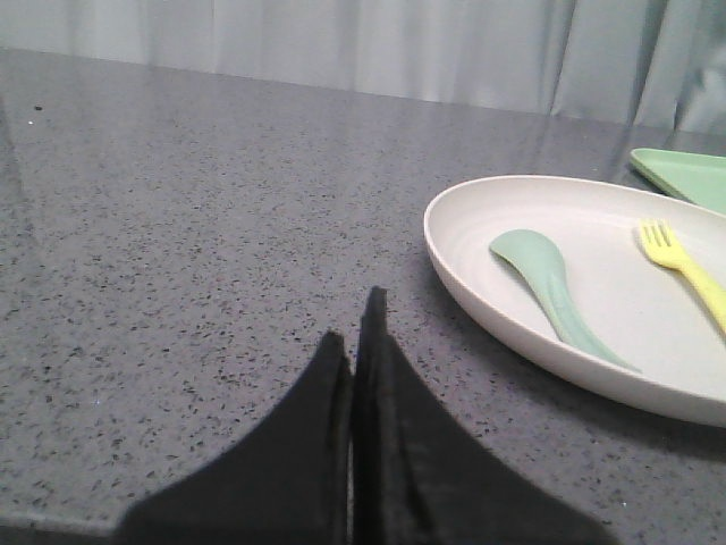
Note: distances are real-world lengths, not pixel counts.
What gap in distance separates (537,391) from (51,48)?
0.742m

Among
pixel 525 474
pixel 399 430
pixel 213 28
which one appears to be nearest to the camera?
pixel 399 430

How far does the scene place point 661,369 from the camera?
252 millimetres

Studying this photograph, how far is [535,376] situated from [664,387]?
0.054m

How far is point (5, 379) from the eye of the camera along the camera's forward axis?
20.3cm

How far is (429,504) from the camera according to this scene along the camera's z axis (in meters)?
0.063

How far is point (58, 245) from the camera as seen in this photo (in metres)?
0.292

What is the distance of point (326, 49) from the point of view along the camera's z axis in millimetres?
704

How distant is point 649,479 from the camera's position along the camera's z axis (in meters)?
0.196

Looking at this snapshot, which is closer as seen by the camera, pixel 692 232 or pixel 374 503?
pixel 374 503

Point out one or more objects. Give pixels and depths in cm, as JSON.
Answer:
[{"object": "fork", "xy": [683, 265], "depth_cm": 33.5}, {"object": "plate", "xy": [448, 243], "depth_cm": 32.0}, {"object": "spoon", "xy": [550, 283], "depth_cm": 29.3}]

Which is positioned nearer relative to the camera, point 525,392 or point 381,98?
point 525,392

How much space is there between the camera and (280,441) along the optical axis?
0.250 feet

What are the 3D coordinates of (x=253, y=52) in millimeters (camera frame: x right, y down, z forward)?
(-140, -246, 708)

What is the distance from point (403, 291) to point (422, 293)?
0.011m

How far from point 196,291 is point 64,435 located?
95mm

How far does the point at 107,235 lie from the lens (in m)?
0.307

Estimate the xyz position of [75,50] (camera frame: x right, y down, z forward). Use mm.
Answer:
(-367, -250, 714)
